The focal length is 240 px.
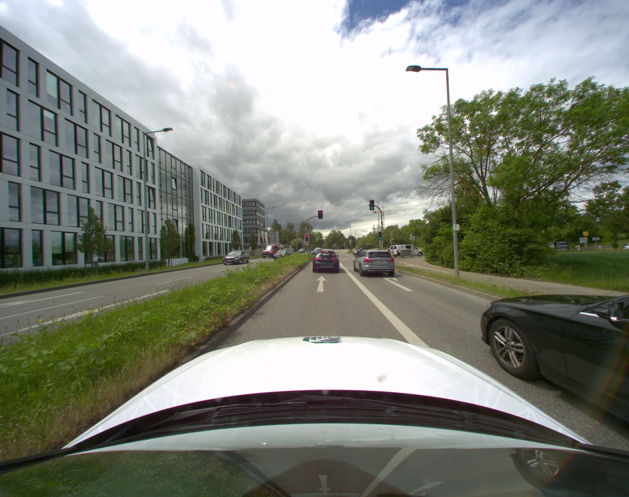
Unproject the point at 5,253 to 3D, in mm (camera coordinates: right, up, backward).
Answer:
(-27106, -557, -20361)

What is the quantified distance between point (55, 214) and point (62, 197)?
66.9 inches

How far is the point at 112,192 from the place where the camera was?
26.8 m

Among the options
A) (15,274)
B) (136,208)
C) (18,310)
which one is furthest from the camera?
(136,208)

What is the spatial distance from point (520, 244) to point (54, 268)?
1424 inches

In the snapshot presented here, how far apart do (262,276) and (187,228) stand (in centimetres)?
4140

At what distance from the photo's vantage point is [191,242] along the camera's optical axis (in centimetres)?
4432

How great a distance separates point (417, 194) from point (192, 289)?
20053mm

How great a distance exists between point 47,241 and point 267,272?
77.0 feet

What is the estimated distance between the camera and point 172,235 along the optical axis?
2923cm

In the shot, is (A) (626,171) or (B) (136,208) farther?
(B) (136,208)

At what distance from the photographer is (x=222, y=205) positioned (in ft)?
185

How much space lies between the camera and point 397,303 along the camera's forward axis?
21.6ft

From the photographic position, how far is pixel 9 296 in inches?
337

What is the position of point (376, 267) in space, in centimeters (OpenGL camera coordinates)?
(293, -101, -1198)

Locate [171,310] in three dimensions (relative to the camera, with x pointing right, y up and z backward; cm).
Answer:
(-271, -115, -434)

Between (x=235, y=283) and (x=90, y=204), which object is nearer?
(x=235, y=283)

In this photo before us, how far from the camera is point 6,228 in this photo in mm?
17509

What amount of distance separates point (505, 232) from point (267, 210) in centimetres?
4276

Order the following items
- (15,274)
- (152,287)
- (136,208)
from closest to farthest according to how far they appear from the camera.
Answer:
(152,287) → (15,274) → (136,208)

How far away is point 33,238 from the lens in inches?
754

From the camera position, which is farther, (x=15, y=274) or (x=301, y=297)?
(x=15, y=274)

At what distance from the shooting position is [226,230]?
58037mm
